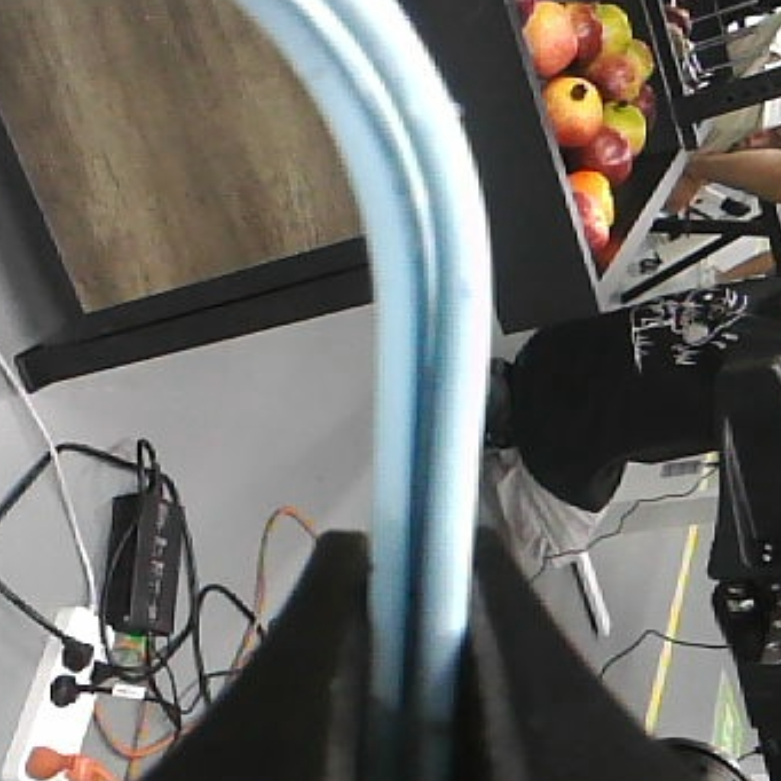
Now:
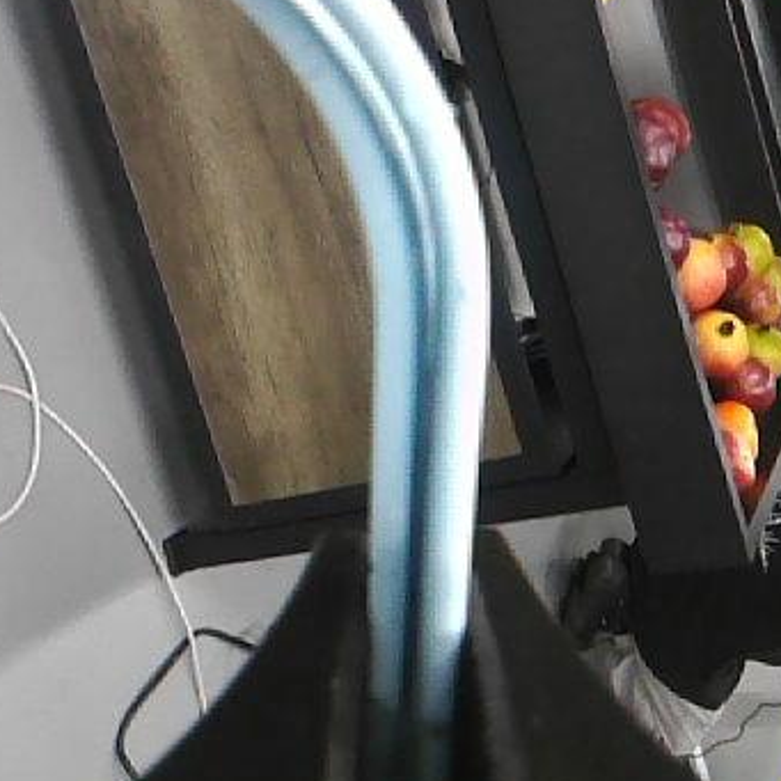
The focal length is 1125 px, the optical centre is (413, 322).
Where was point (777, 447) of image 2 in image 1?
[633, 218]
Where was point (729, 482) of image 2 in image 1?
[580, 239]
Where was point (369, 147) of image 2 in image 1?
moved
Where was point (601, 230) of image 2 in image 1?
out of view
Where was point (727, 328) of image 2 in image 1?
[578, 92]
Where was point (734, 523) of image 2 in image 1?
[584, 277]
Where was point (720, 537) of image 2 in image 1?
[571, 292]
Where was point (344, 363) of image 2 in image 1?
[188, 151]
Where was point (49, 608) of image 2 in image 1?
out of view
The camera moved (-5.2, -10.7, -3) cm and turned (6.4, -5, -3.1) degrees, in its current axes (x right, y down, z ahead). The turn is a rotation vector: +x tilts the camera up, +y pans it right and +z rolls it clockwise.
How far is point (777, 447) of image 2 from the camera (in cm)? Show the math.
Match in image 1: (633, 218)
Lens distortion: small
With the camera's turn undone = (633, 218) rotated by (-6.4, 5, 3.1) degrees = (738, 358)
Parallax in y = 358 - 447 = -89 px
Pixels from centre = 358 - 322 = 36 px
Depth = (focal length * move down - pixels from centre * move ahead) / parallax = (1125 * (-10.7) - 36 * (-3)) / (-89) = (-12037.5 - (-108)) / (-89) = -11929.5 / (-89) = 134.0 cm
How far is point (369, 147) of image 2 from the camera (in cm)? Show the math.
Match in image 1: it moved, so can't triangulate
Depth ≈ 9.1 cm
